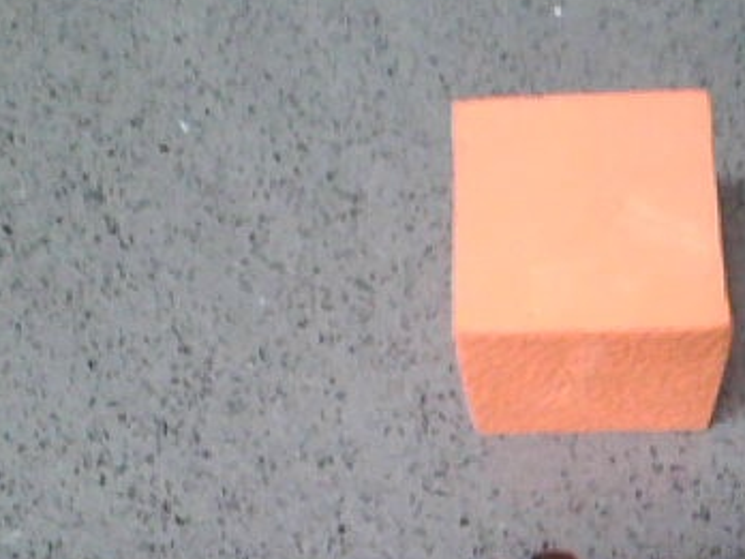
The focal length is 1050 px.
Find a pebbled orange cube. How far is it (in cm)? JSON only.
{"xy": [591, 270], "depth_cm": 22.2}
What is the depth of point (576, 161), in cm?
23.4
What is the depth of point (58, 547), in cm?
26.2
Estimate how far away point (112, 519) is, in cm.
26.5
